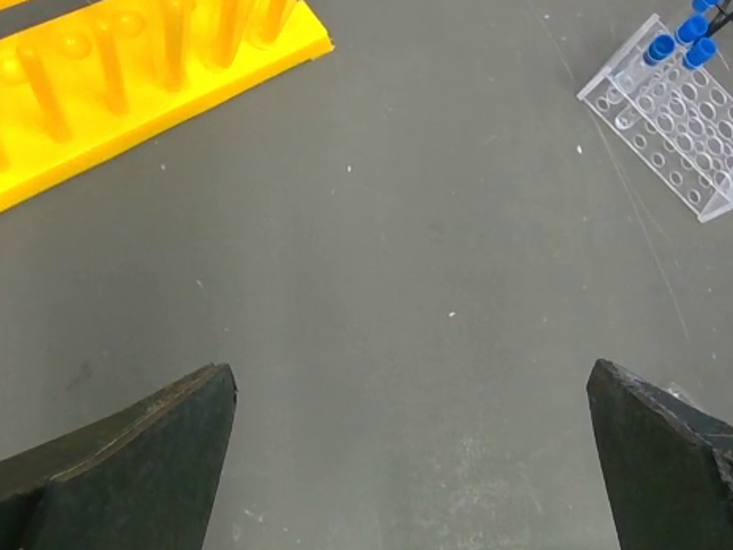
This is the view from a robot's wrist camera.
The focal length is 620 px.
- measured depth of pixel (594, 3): 18.5 in
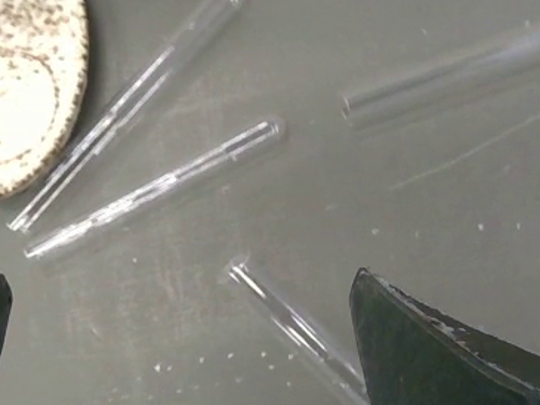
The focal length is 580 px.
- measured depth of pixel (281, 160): 11.8 in
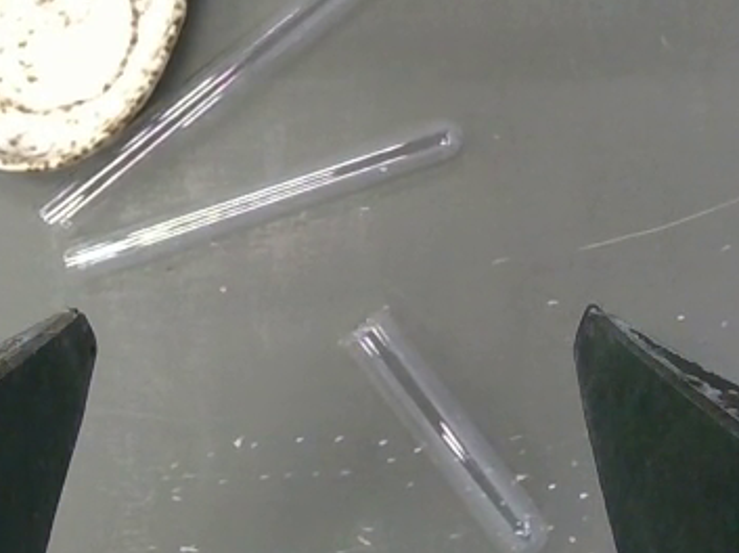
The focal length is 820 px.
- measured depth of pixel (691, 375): 4.5 in
